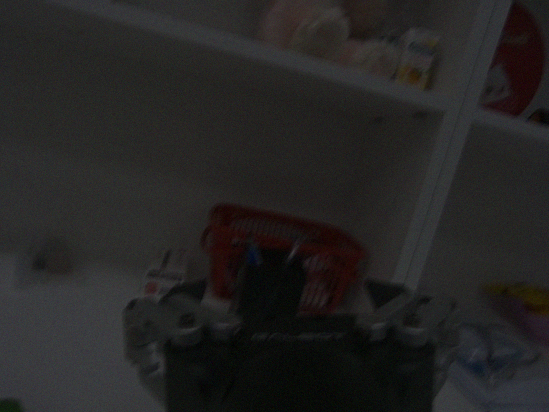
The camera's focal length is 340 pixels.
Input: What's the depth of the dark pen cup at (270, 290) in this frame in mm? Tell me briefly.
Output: The dark pen cup at (270, 290) appears at a camera distance of 360 millimetres.
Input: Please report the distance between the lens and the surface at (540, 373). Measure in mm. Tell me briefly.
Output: The range from the camera to the surface at (540, 373) is 446 millimetres.
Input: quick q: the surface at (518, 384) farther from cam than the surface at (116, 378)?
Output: Yep.
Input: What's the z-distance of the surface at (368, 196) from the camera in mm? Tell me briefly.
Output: In this image, the depth of the surface at (368, 196) is roughly 535 millimetres.
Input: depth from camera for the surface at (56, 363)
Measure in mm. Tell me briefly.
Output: The camera sees the surface at (56, 363) at a depth of 292 millimetres.
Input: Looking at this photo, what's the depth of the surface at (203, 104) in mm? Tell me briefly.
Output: The surface at (203, 104) is at a depth of 552 millimetres.
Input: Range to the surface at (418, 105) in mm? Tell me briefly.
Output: The range from the camera to the surface at (418, 105) is 374 millimetres.
